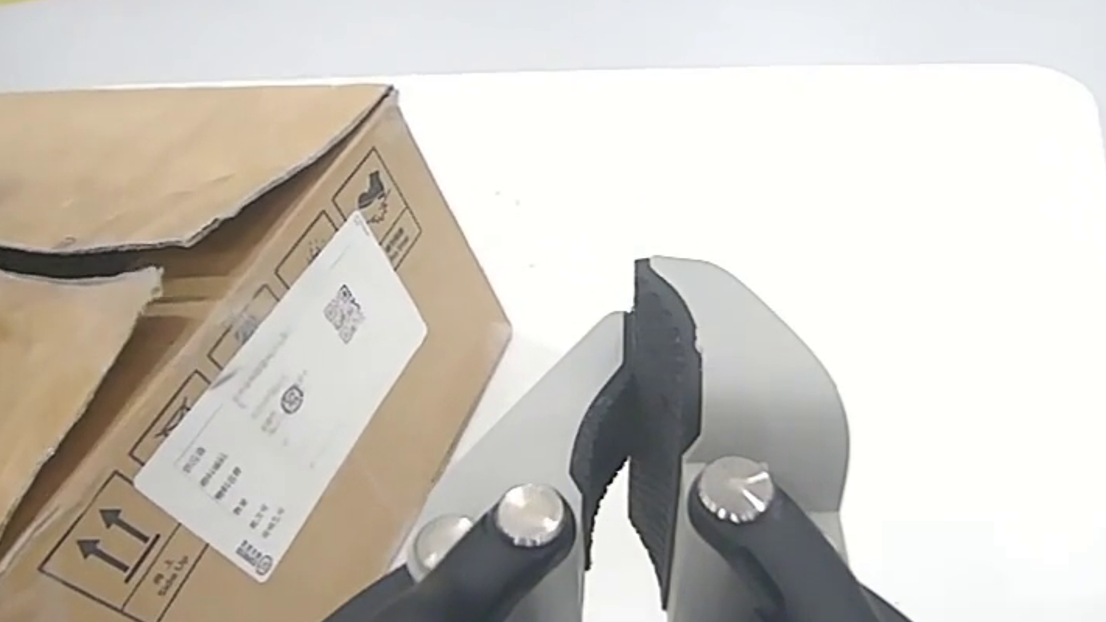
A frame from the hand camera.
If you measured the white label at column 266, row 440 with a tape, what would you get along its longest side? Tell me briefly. 4.8 inches.
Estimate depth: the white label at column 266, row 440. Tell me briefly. Approximately 10.6 inches.
